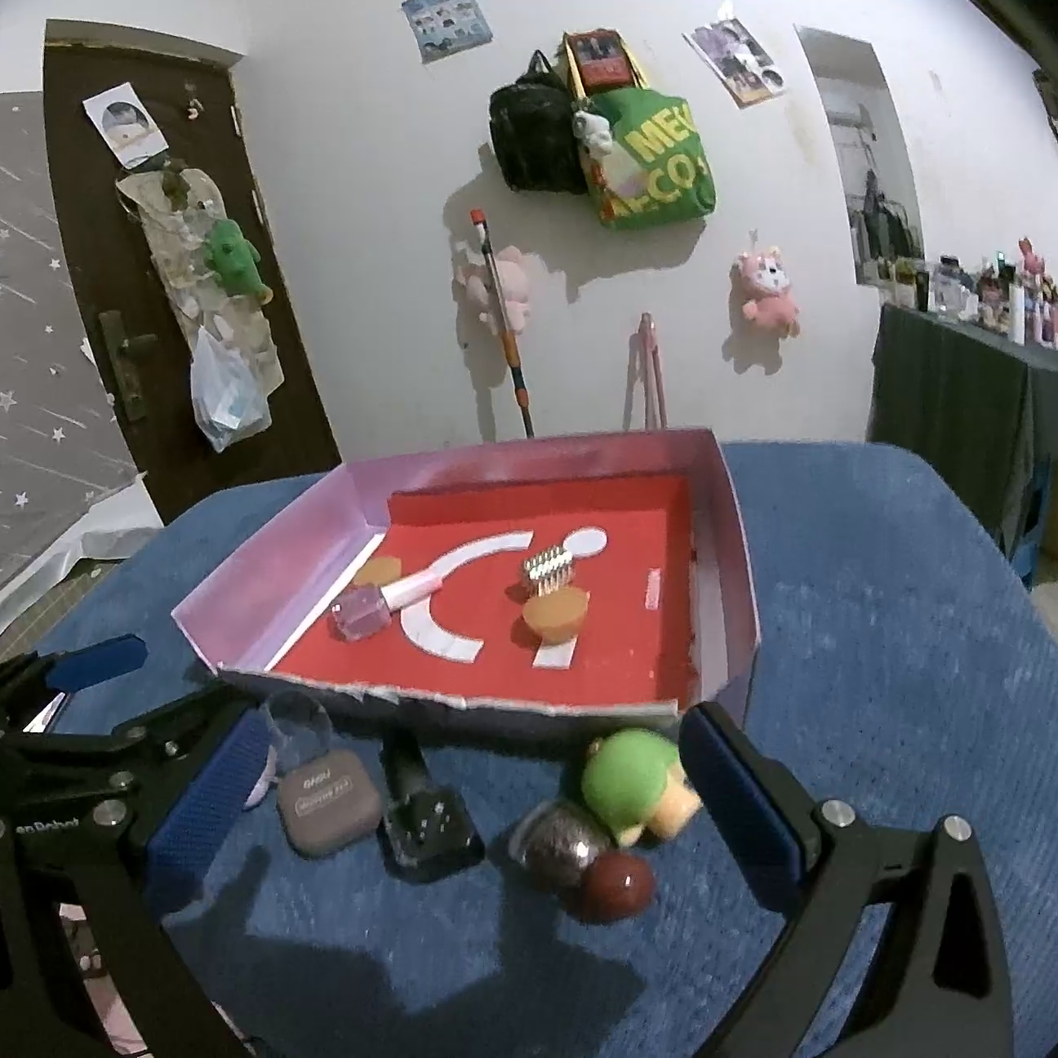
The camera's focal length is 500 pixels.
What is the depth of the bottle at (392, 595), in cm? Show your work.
Real span ≈ 8.0 cm
Edges: (333, 625), (437, 573)
Span in pixels = √((437 − 333)² + (625 − 573)²) = 116 px
Depth = focal length × real span ÷ span in pixels = 500 × 8.0 ÷ 116 = 34.5 cm
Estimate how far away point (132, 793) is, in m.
0.100
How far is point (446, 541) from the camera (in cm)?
40.8
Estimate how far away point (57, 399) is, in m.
0.636
